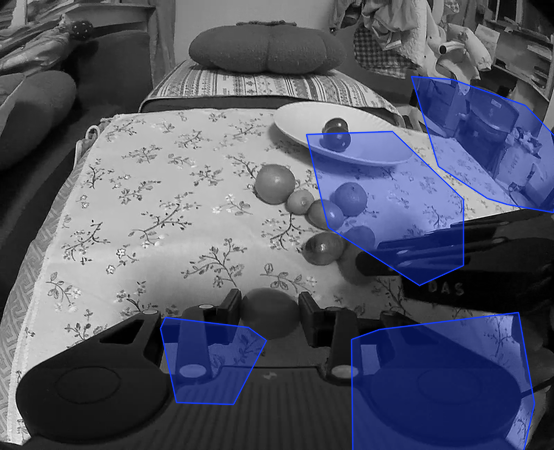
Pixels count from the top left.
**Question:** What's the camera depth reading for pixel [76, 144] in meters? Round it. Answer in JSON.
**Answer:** {"result_m": 0.28}

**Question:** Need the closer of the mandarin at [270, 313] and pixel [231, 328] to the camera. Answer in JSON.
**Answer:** {"result": "pixel [231, 328]"}

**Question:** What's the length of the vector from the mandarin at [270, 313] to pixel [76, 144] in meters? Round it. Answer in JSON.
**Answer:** {"result_m": 0.37}

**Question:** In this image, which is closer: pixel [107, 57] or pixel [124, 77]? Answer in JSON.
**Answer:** {"result": "pixel [107, 57]"}

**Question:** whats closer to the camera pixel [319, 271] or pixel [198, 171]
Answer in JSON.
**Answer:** {"result": "pixel [319, 271]"}

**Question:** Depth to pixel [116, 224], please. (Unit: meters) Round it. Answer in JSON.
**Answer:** {"result_m": 0.23}

